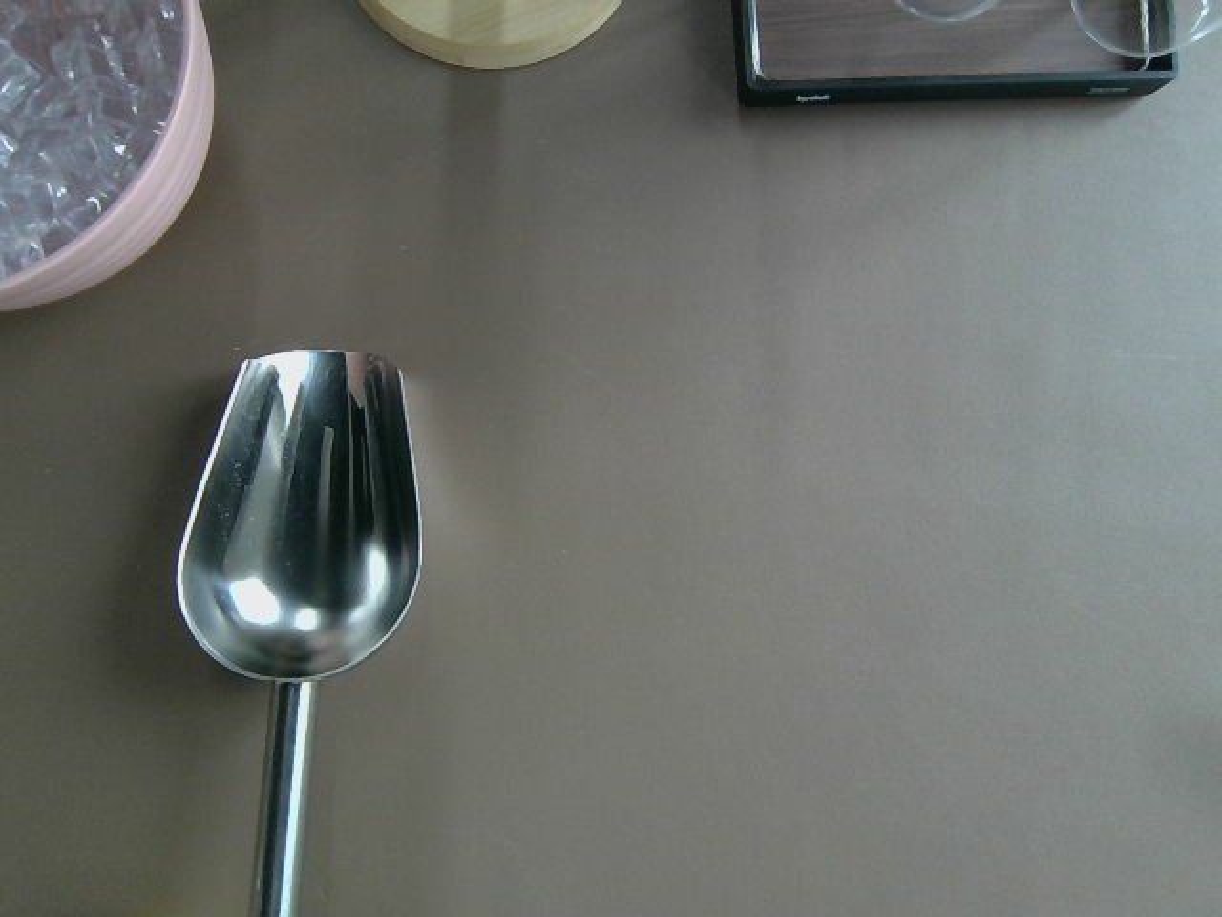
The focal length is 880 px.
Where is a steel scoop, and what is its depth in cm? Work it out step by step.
Position in the image: (298, 545)
Opposite edges: (175, 591), (370, 654)
Apparent size = sqrt((370 - 175)**2 + (654 - 591)**2) = 205 px
True size ~ 8.2 cm
Distance = focal length * true size / apparent size = 880 * 8.2 / 205 = 35.2 cm
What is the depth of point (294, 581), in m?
0.378
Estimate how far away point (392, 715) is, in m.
0.395
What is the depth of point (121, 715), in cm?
38.9
